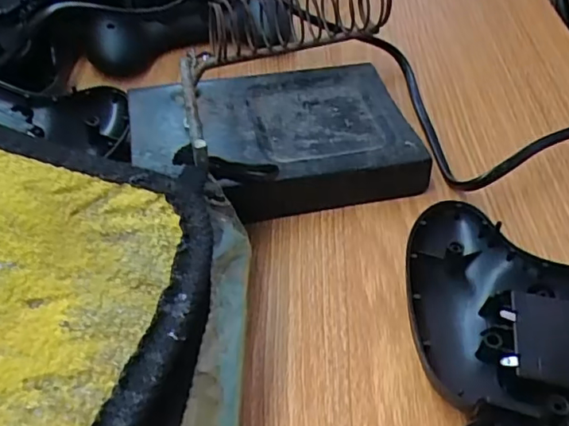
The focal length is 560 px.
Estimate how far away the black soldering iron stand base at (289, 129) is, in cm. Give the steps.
Endpoints: (131, 161), (414, 131)
Actual size ≈ 13.4 cm
Apparent size = √((414 - 131)² + (161 - 131)²) = 285 px
Distance from the camera = focal length · actual size / apparent size = 560 · 13.4 / 285 = 26.3 cm
